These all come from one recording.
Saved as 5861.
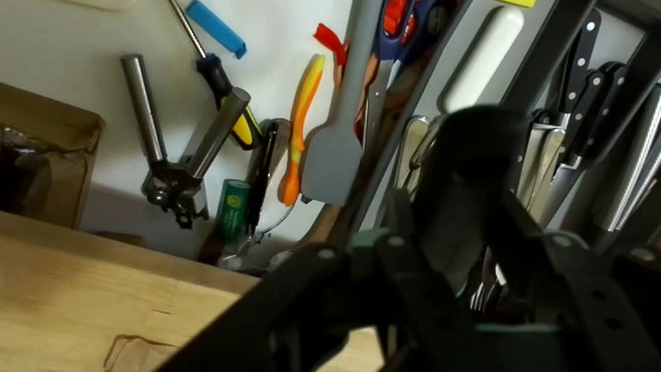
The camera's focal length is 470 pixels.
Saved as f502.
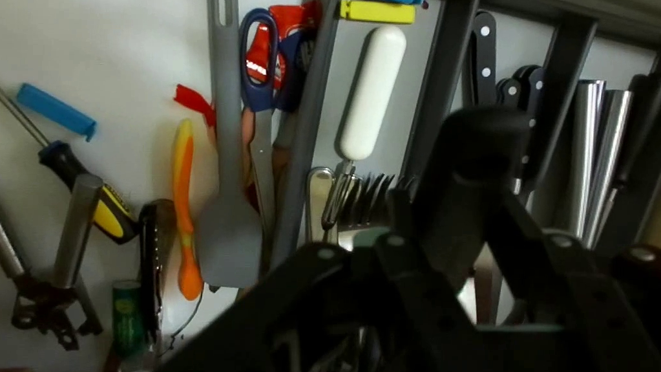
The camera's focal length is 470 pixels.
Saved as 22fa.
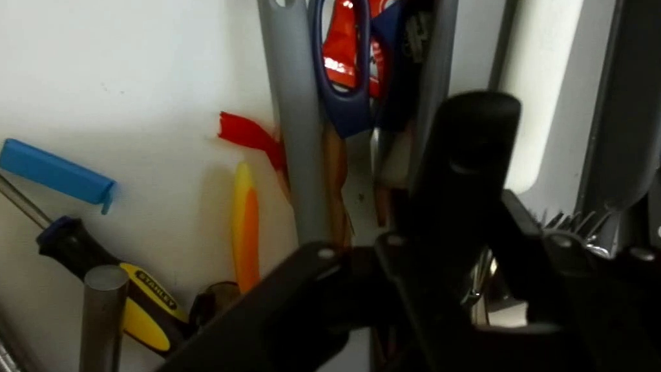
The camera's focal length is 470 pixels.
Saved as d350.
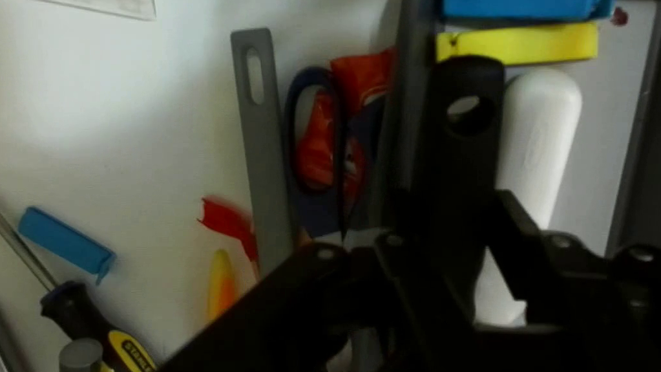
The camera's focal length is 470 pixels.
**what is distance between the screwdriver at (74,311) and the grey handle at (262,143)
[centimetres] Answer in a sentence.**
I get 15.2 cm.

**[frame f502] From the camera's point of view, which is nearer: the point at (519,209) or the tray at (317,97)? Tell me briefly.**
the point at (519,209)

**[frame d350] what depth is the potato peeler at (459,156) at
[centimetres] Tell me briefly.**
About 14.9 cm.

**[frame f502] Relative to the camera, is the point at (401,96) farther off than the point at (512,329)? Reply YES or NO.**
YES.

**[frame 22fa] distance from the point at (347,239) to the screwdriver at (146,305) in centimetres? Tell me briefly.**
Roughly 11.3 cm.

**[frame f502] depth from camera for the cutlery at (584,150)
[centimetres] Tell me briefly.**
About 40.6 cm.

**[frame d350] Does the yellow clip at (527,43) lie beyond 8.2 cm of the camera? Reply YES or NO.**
YES.

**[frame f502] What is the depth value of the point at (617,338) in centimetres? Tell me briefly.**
Looks like 8.2 cm.

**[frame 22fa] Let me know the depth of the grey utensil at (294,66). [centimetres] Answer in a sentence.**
That's 23.3 cm.

